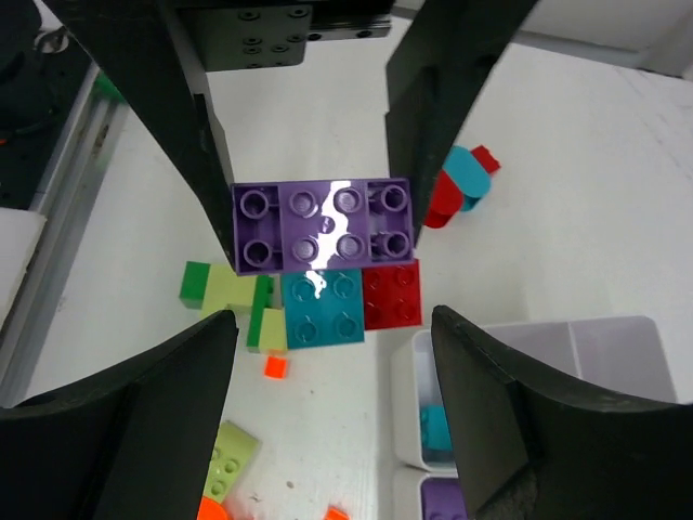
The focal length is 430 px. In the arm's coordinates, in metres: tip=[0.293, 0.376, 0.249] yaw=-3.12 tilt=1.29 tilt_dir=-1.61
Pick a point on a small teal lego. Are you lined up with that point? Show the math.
Small teal lego: pixel (323, 300)
Where the gripper would land, going straight down: (324, 334)
Gap right in the picture ≈ -0.002 m
Gap up in the picture ≈ 0.012 m
Picture right, in the arm's axes = (cos(yaw), sin(yaw)) = (cos(-3.12), sin(-3.12)) = (-1.000, -0.022)
Picture up, in the arm's axes = (-sin(yaw), cos(yaw)) = (0.022, -1.000)
Move = gap right × picture right + gap up × picture up = -0.002 × (-1.000, -0.022) + 0.012 × (0.022, -1.000) = (0.002, -0.012) m
New position = tip + move = (0.293, 0.376) + (0.002, -0.012) = (0.295, 0.364) m
Distance to move = √(0.002² + (-0.012)²) = 0.012 m
Lined up (within 0.02 m)? 0.012 < 0.02, so yes
